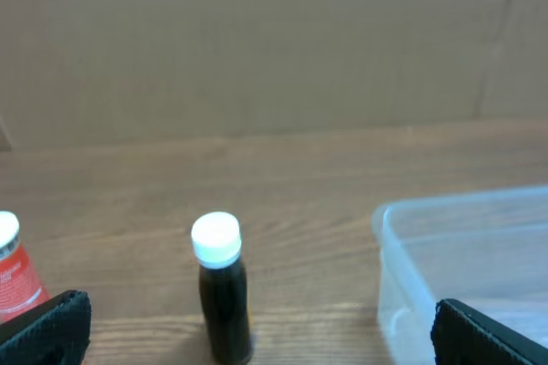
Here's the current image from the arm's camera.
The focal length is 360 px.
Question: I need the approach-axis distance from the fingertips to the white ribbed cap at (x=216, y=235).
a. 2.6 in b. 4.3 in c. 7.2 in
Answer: b

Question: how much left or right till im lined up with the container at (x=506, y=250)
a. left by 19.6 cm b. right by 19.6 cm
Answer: b

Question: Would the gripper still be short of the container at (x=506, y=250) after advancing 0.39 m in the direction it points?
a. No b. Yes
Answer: a

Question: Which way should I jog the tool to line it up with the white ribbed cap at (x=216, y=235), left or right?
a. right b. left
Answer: b

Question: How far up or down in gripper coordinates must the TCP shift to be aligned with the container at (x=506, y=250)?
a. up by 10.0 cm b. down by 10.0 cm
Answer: b

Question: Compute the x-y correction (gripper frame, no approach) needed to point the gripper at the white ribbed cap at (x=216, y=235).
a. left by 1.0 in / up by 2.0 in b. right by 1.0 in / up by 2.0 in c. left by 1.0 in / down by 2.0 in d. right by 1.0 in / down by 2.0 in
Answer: c

